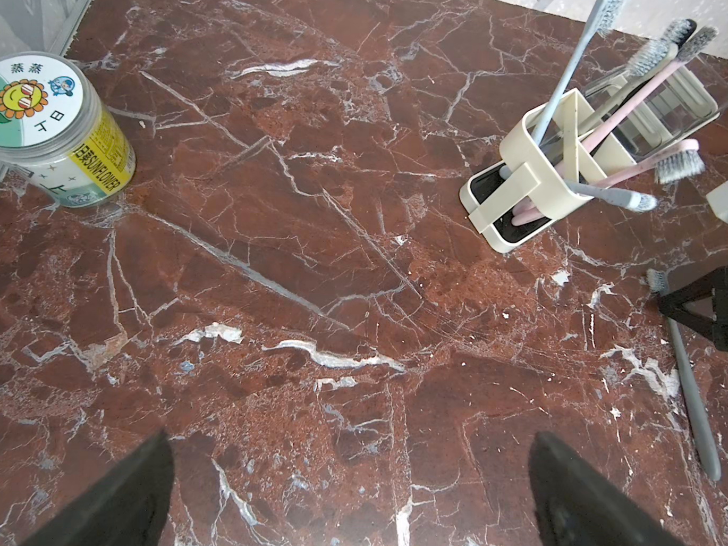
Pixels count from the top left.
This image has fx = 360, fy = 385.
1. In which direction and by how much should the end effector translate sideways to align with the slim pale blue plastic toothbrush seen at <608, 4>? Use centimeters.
Right 17.0cm.
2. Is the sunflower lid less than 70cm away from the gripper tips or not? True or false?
True.
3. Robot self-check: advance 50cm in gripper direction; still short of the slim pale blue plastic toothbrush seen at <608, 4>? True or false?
False.
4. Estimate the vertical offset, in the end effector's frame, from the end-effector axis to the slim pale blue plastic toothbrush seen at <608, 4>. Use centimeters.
Up 11.7cm.
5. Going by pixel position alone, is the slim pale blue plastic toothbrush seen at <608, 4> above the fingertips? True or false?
True.
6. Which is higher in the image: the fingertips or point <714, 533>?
The fingertips.
